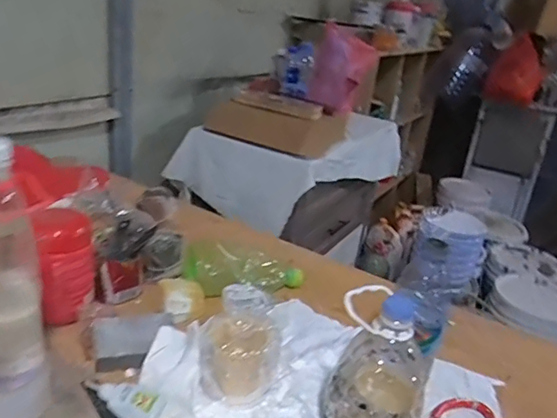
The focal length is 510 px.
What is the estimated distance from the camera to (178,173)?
1573 millimetres

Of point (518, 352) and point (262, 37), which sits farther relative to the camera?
point (262, 37)

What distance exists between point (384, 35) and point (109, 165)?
53.07 inches

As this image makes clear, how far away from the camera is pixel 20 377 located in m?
0.52

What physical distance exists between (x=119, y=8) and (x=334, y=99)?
70.8cm

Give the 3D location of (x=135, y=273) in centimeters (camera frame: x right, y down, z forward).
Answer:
(-20.2, 9.1, 72.3)

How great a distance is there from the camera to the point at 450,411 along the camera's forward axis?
1.987 ft

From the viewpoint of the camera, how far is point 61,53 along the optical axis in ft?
4.10

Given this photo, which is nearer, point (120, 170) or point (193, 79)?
point (120, 170)

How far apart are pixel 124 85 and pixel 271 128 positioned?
41.7cm

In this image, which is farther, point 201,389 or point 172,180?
point 172,180

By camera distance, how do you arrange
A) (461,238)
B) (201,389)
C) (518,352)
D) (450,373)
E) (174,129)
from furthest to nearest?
(174,129)
(461,238)
(518,352)
(450,373)
(201,389)

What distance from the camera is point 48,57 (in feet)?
4.07

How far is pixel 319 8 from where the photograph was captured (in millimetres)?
2281

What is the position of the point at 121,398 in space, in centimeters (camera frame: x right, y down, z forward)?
(-16.8, 20.3, 54.9)

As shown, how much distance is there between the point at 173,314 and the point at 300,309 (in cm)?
19.0

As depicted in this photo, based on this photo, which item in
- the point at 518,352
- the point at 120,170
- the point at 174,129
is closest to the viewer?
the point at 518,352

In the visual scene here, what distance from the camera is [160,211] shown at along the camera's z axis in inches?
36.35

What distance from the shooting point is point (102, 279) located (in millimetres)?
701

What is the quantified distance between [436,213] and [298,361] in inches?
57.99

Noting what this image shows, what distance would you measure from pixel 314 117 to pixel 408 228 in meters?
1.24

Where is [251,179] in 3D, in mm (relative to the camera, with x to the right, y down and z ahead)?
(-73, -82, 1400)

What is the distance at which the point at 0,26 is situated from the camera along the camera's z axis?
1.18 m
